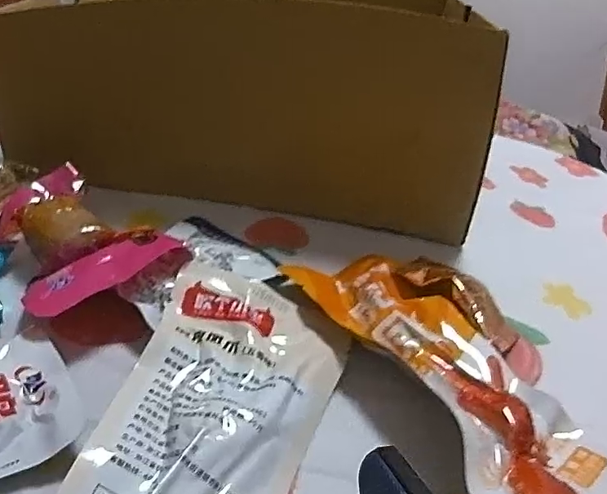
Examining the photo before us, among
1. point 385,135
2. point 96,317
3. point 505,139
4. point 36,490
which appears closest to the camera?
point 36,490

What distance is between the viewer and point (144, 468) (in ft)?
0.436

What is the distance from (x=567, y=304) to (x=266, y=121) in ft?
0.624

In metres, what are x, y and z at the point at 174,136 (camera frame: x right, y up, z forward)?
(-0.071, 0.063, 0.273)

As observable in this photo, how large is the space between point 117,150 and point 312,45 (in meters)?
0.135

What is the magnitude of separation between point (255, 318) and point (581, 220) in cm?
27.4

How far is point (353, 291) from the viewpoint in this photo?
21.9cm

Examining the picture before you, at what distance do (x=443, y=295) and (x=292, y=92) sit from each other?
121 millimetres

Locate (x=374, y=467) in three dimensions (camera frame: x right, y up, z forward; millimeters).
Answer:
(19, -50, 110)

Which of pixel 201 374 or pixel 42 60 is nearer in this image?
pixel 201 374

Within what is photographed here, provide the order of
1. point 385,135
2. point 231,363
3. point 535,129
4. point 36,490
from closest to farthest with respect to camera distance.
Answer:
point 36,490 → point 231,363 → point 385,135 → point 535,129

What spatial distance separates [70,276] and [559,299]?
247mm

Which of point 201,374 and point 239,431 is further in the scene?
point 201,374

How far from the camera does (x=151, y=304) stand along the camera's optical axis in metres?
0.193

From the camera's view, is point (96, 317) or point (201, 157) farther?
point (201, 157)

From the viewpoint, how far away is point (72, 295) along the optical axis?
17.8 cm

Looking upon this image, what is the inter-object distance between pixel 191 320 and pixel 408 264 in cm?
11.0

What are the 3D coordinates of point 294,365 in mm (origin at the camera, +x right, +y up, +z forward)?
(-2, -43, 182)

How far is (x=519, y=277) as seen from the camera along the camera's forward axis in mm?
266

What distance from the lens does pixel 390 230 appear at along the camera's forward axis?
287mm

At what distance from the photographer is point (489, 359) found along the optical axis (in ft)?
0.638

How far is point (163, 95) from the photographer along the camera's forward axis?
25.8 cm

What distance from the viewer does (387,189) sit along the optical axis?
270 mm
